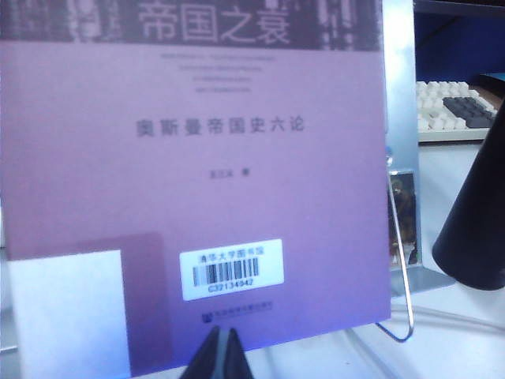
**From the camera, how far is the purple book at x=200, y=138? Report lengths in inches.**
That's 5.2 in.

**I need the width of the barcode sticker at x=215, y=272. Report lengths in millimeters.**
Probably around 19 mm.

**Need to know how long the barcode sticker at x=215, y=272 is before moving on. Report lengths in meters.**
My estimate is 0.042 m.

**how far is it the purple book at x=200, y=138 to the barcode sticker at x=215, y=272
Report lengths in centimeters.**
My estimate is 5.2 cm.

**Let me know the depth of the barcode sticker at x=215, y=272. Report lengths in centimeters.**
Its depth is about 13.9 cm.

